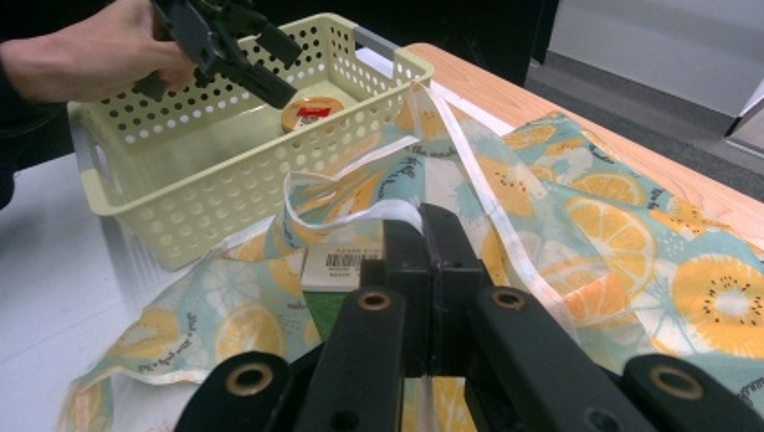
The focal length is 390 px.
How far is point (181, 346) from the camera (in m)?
0.250
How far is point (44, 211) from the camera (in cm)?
38.5
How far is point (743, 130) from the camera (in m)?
1.319
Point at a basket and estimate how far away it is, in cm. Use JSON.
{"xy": [186, 157], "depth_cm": 42.6}
